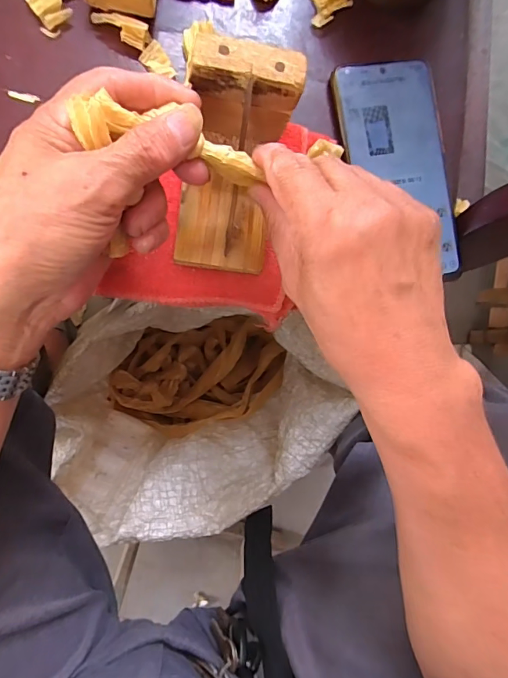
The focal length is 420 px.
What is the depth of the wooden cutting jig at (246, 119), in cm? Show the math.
Edge pixels: (250, 39), (212, 268)
Physical size parallel to the image plane ≈ 13.7 cm
Size in pixels = √((250 - 212)² + (268 - 39)²) = 232 px
Distance = focal length × physical size / size in pixels = 420 × 13.7 / 232 = 24.8 cm
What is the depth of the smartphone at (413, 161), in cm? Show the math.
Edge pixels: (408, 61), (443, 274)
Physical size parallel to the image plane ≈ 16.0 cm
Size in pixels = √((443 - 408)² + (274 - 61)²) = 216 px
Distance = focal length × physical size / size in pixels = 420 × 16.0 / 216 = 31.1 cm
